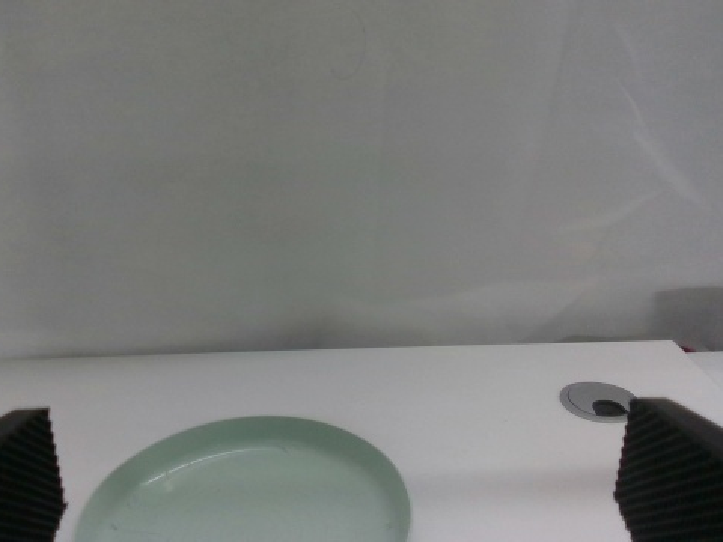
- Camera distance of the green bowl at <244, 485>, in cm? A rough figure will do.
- It's about 43 cm away.
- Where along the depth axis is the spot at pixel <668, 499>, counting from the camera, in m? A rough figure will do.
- I'd say 0.11 m.
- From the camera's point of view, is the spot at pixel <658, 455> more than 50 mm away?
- Yep
